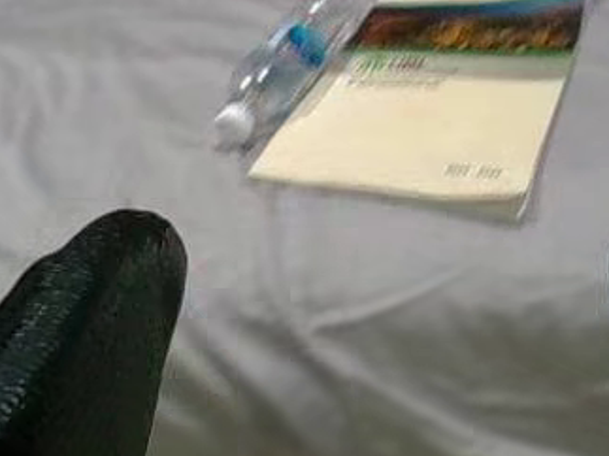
I want to know how far the book at (434, 93) is from the camera.
About 565 millimeters

please estimate depth for the spot at (600, 428)
About 449 millimeters

the depth at the spot at (440, 394)?
About 462 millimeters

Please report the distance between the lens and the spot at (155, 200).
About 553 millimeters

Determine whether the spot at (189, 114) or the spot at (434, 432) is closer to the camera.
The spot at (434, 432)

What's the camera depth reading for the spot at (440, 76)?
About 580 millimeters

Find the depth of the spot at (549, 48).
About 568 millimeters

